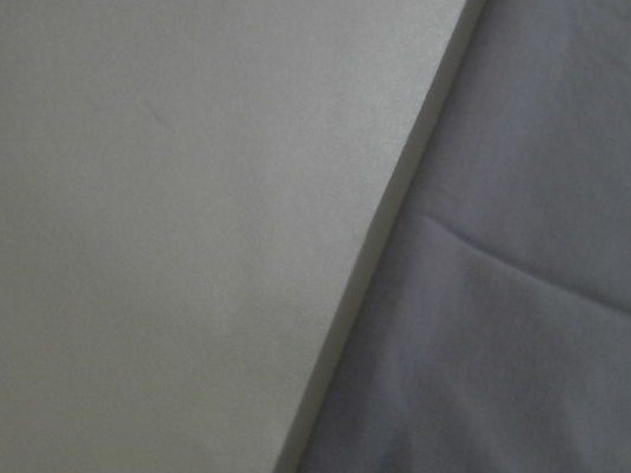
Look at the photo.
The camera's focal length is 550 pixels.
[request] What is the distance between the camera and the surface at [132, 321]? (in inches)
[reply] approximately 6.5 in
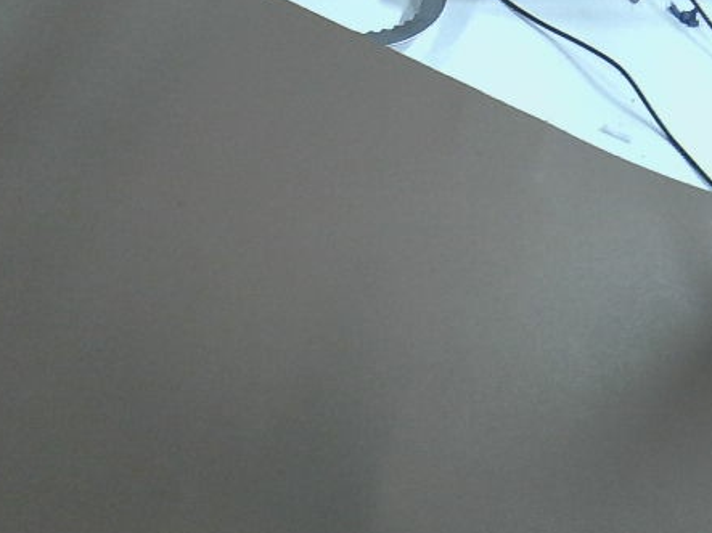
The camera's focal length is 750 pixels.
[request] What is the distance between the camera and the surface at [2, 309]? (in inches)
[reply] approximately 9.3 in
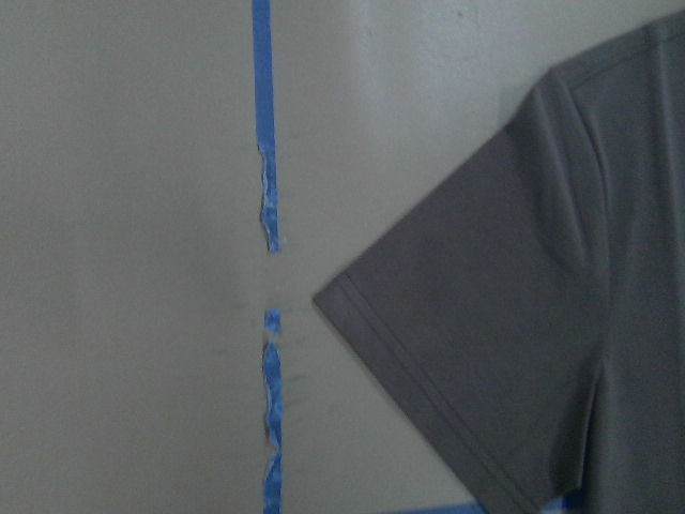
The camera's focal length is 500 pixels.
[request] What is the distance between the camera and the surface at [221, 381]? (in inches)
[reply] approximately 10.3 in
